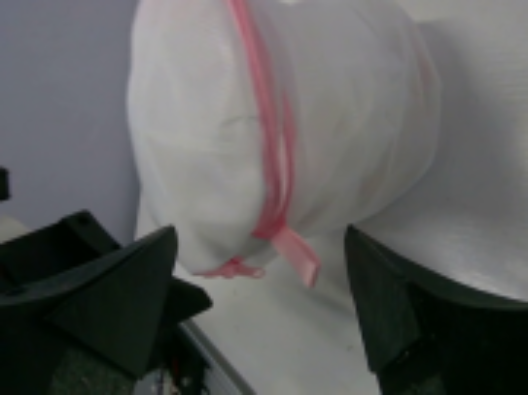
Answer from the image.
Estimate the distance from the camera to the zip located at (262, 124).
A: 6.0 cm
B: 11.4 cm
B
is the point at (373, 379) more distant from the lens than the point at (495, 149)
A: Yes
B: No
A
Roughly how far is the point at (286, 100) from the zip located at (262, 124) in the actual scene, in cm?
1.3 cm.
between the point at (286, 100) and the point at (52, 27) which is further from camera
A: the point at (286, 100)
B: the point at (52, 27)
B
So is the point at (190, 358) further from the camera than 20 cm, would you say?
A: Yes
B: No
A
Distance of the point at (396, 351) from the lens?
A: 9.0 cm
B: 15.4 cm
A
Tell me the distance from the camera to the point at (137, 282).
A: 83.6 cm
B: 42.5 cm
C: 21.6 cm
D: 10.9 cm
D
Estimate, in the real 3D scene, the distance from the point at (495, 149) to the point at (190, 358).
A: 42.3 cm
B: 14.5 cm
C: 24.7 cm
A
